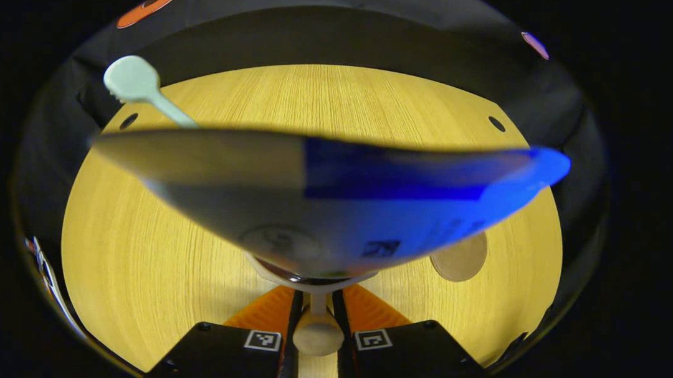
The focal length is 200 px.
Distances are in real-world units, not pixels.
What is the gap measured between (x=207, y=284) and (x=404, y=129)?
41.7 cm

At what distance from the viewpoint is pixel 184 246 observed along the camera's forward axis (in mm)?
201

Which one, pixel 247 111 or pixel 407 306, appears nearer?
pixel 407 306

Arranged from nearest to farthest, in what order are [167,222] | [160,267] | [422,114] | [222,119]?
[160,267] → [167,222] → [222,119] → [422,114]

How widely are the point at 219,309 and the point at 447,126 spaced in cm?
54.0

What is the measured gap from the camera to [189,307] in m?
0.161

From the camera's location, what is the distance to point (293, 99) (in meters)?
0.339

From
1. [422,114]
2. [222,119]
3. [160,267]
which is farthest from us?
[422,114]

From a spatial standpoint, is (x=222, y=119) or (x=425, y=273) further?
(x=222, y=119)

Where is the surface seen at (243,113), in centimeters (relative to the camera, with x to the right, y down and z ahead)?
(-16.5, -16.2, 31.4)

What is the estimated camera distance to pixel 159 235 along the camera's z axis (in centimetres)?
19.9

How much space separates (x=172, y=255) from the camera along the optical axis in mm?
191

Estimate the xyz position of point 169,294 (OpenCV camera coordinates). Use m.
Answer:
(-0.227, 0.162, 0.162)

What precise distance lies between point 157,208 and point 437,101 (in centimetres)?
62.1

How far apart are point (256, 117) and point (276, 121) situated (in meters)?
0.040

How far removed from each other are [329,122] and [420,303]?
34.3 centimetres

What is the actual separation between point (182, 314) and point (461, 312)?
1.310 feet

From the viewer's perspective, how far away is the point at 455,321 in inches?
7.44

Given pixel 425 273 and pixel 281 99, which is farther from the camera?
pixel 281 99

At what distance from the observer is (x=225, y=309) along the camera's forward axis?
0.562 ft

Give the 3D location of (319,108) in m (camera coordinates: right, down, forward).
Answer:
(-0.028, -0.167, 0.337)

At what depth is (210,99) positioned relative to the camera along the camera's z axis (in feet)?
1.049

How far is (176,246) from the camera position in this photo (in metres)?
0.198
